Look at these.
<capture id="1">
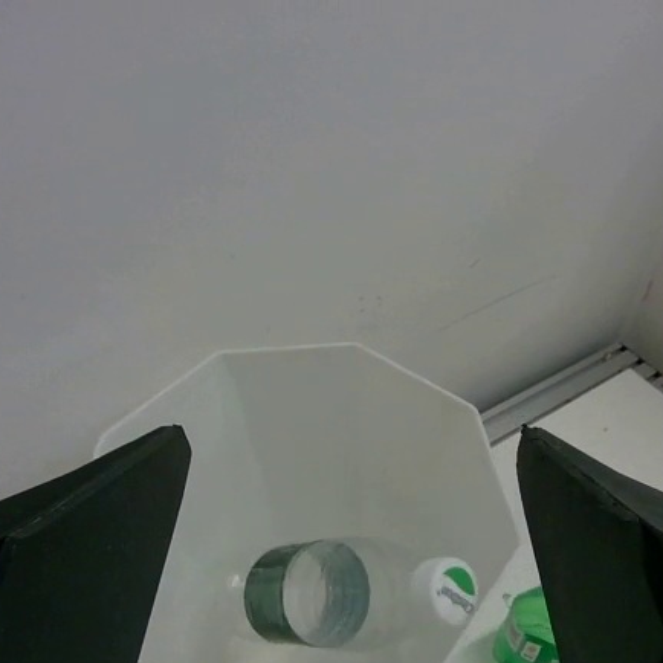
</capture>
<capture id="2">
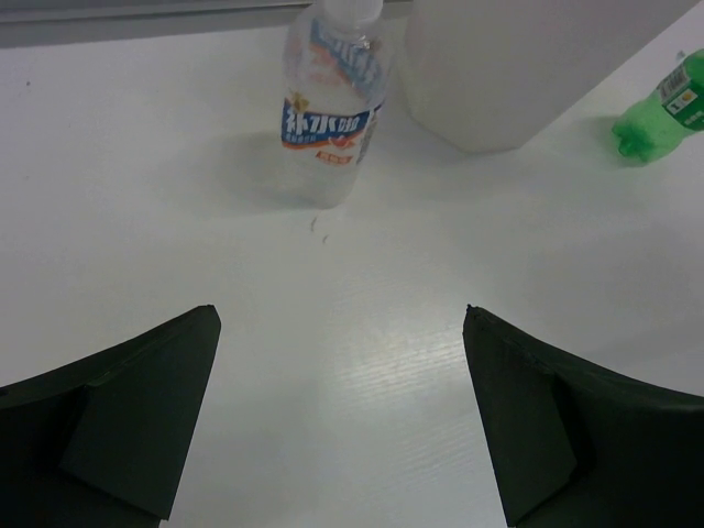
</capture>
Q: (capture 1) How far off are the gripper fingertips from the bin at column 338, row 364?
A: Around 23.4 centimeters to the bin at column 338, row 364.
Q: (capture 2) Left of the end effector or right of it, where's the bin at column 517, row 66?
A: Confirmed: right.
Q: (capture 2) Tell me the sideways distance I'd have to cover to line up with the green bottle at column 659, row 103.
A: Roughly 29.4 centimeters to the right for the green bottle at column 659, row 103.
